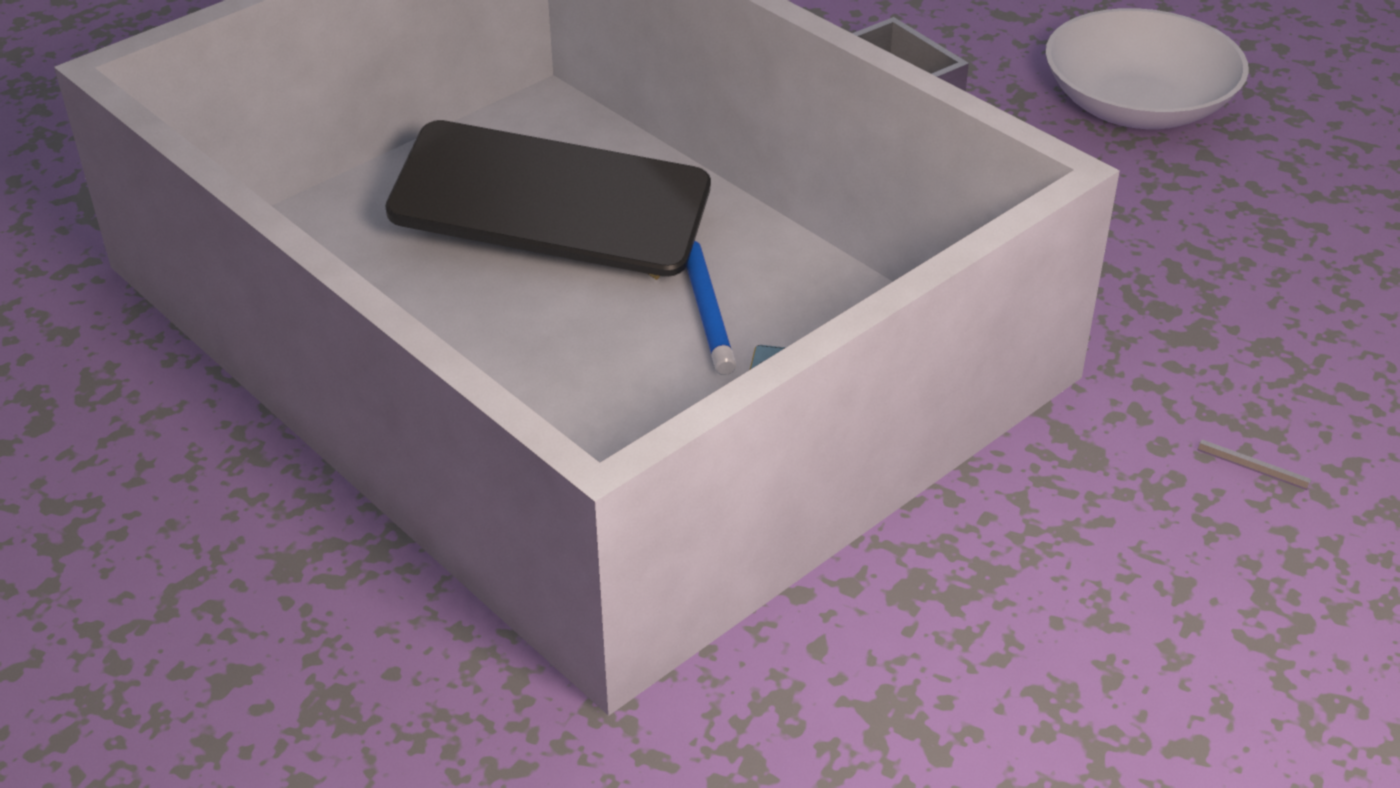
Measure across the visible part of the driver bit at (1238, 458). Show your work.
Actual size ≈ 5.1 cm
Endpoints: (1199, 444), (1309, 484)
Size in pixels = √((1309 − 1199)² + (484 − 444)²) = 117 px
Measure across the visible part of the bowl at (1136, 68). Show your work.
Actual size ≈ 11.1 cm
Endpoints: (1050, 68), (1247, 68)
Size in pixels = 1247 − 1050 = 197 px
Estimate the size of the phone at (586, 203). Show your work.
Actual size ≈ 16.0 cm
Endpoints: (402, 168), (699, 225)
Size in pixels = √((699 − 402)² + (225 − 168)²) = 302 px
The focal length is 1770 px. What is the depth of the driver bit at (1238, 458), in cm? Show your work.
Distance from the camera = focal length × actual size ÷ size in pixels = 1770 × 5.1 ÷ 117 = 77.2 cm
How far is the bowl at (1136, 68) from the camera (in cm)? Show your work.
Distance from the camera = focal length × actual size ÷ size in pixels = 1770 × 11.1 ÷ 197 = 99.7 cm
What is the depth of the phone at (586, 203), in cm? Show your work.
Distance from the camera = focal length × actual size ÷ size in pixels = 1770 × 16.0 ÷ 302 = 93.8 cm
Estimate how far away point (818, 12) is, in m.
1.117
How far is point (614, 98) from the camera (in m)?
1.019
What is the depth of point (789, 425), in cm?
68.7
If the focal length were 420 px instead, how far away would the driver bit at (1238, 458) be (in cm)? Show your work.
Distance from the camera = focal length × actual size ÷ size in pixels = 420 × 5.1 ÷ 117 = 18.3 cm
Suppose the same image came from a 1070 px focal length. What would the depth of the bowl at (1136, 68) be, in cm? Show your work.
Distance from the camera = focal length × actual size ÷ size in pixels = 1070 × 11.1 ÷ 197 = 60.3 cm
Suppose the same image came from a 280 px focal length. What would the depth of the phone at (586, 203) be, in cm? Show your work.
Distance from the camera = focal length × actual size ÷ size in pixels = 280 × 16.0 ÷ 302 = 14.8 cm
